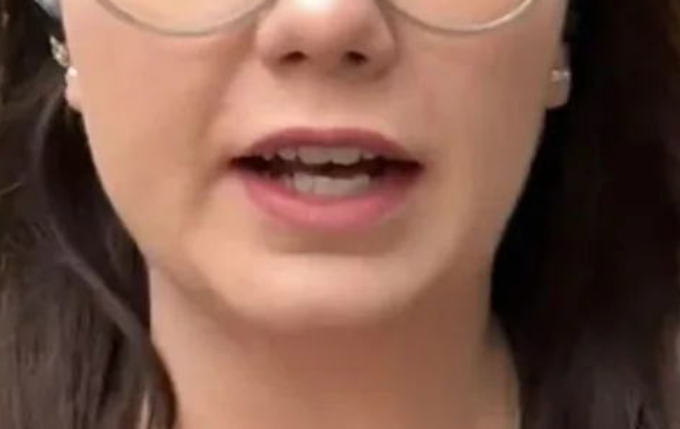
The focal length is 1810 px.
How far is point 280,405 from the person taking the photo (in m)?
1.26

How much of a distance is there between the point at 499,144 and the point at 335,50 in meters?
0.14

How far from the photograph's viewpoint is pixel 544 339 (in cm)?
143

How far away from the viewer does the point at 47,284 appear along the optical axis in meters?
1.48

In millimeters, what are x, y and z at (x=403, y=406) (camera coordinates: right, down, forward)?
(45, 133, 1265)

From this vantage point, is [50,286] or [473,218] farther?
[50,286]

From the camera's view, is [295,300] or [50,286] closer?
[295,300]

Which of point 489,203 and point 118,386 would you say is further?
point 118,386

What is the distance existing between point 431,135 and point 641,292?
0.41m

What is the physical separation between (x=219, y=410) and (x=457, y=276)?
0.21 meters

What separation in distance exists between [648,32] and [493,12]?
30cm

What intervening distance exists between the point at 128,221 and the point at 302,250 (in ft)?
0.45

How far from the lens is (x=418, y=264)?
3.70ft

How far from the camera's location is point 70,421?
139cm

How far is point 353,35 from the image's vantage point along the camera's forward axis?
3.49 ft

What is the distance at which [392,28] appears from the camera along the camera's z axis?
3.58 ft

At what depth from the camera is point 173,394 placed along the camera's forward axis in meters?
1.34

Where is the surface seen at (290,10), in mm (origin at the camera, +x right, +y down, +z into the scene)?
(-29, -121, 1071)

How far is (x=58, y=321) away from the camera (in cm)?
146

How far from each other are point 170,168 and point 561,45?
0.95ft

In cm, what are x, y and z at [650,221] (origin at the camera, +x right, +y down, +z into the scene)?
(25, 1, 147)
